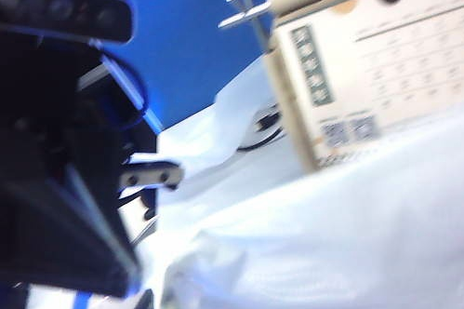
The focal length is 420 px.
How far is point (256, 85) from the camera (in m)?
0.458
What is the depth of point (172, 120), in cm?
57.2
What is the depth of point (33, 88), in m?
0.188
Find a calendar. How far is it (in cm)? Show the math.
Position in the image: (374, 66)
Edges: (383, 2), (426, 116)
Apparent size = √((426 - 383)² + (116 - 2)²) = 122 px
Physical size ≈ 8.1 cm
Depth = focal length × physical size / apparent size = 420 × 8.1 / 122 = 27.9 cm
